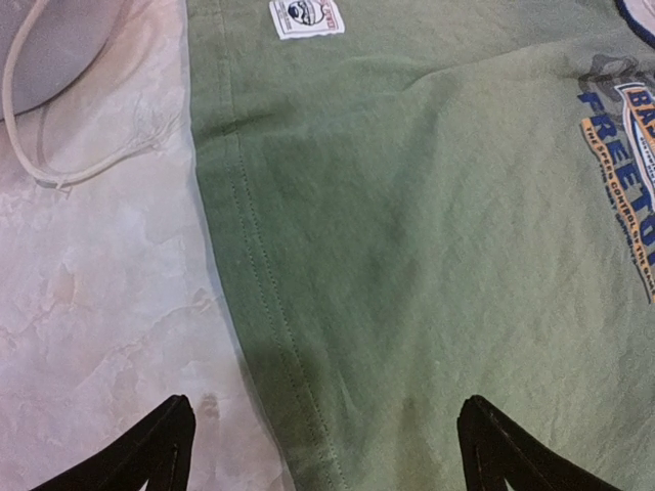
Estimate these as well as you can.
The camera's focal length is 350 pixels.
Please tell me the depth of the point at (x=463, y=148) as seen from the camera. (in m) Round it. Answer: About 0.17 meters from the camera.
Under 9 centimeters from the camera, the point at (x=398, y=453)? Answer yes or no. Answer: No.
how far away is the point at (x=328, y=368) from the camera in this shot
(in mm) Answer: Close to 144 millimeters.
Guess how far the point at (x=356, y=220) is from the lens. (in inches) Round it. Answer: The depth is 6 inches.
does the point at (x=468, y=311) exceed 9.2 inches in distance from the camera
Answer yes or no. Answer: No.
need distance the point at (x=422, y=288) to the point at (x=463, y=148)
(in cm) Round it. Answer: About 8 centimeters.
